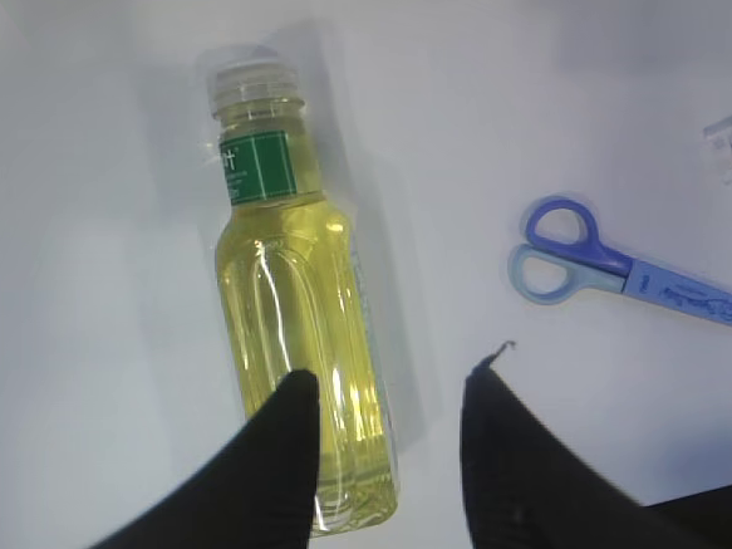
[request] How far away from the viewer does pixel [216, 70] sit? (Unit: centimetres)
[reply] That's 30.3 centimetres.
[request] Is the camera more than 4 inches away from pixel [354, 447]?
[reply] yes
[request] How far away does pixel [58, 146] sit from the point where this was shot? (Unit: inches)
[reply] About 12.2 inches.
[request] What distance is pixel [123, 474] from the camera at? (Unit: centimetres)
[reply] Depth: 33.5 centimetres.
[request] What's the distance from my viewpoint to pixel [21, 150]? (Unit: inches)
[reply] Estimated at 12.3 inches.
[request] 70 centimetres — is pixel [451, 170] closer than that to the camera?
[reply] yes
